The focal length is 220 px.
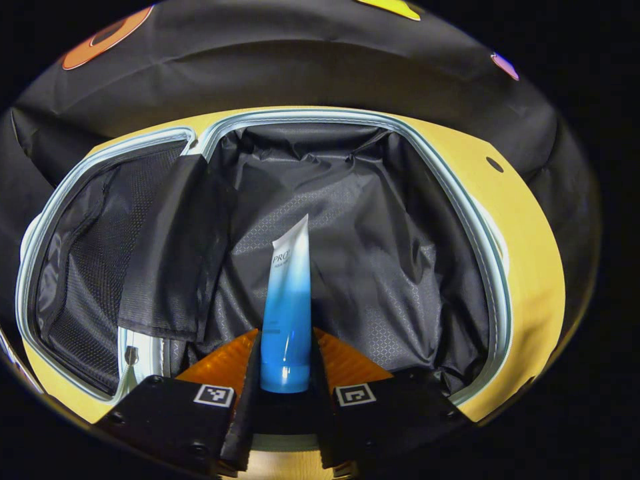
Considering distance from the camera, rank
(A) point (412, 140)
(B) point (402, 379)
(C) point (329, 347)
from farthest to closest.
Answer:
1. (A) point (412, 140)
2. (C) point (329, 347)
3. (B) point (402, 379)

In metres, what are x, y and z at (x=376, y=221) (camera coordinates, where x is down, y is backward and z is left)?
(-0.019, -0.194, -0.053)

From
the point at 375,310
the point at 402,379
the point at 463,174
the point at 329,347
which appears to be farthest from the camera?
the point at 463,174

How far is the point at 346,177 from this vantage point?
220mm

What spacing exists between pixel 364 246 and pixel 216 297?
0.128 m

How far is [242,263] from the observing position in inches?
6.09

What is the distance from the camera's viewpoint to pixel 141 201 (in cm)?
13.9

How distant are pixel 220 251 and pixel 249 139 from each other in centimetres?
14.7

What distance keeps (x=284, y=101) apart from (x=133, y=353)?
1.449 feet

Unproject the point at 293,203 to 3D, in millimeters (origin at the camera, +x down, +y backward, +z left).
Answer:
(-39, -192, 24)

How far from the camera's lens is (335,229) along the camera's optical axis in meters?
0.185

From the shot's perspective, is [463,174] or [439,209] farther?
[463,174]

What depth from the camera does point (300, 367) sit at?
9.3 cm

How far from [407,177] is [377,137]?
0.070 m

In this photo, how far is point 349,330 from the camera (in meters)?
0.143

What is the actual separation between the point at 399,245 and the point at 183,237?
0.171m

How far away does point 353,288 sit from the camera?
0.160 m

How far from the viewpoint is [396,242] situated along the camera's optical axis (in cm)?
18.3

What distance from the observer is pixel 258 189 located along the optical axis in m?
0.196

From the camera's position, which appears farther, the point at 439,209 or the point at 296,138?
the point at 296,138

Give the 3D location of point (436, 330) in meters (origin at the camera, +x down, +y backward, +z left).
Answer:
(0.083, -0.142, -0.100)

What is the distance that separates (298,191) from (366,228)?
77 mm

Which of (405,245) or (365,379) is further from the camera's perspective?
(405,245)
